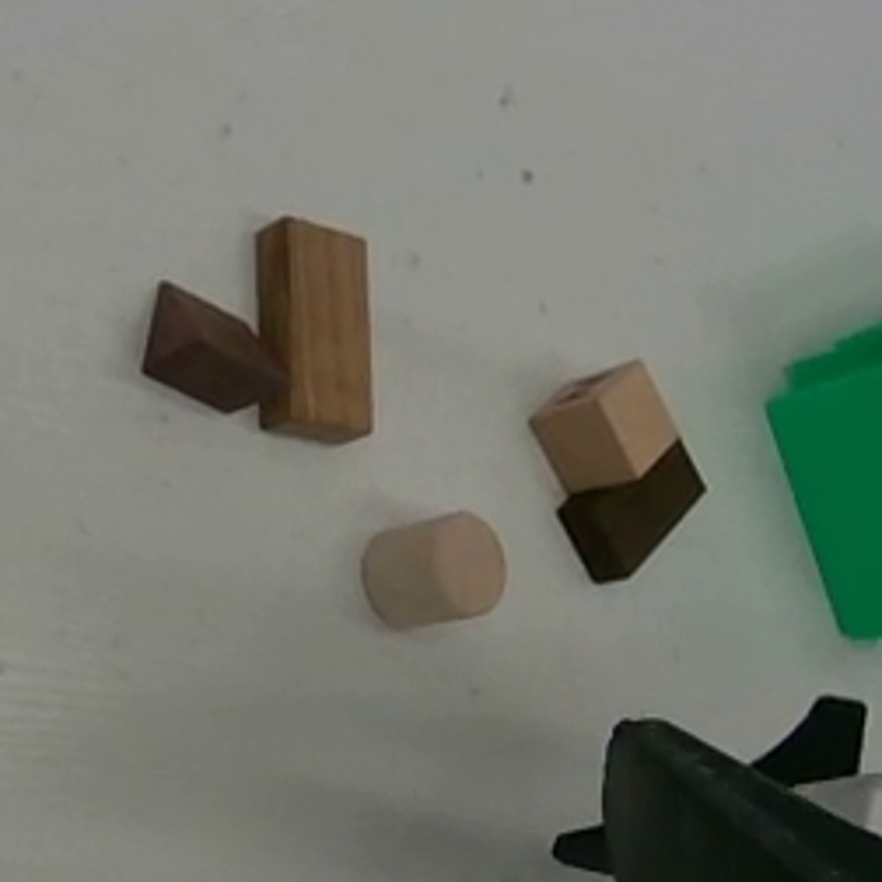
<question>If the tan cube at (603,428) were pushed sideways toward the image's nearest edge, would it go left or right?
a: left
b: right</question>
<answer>b</answer>
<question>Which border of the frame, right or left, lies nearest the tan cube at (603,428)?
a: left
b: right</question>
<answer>b</answer>
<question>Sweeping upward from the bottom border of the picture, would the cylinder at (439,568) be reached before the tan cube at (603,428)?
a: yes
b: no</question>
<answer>a</answer>
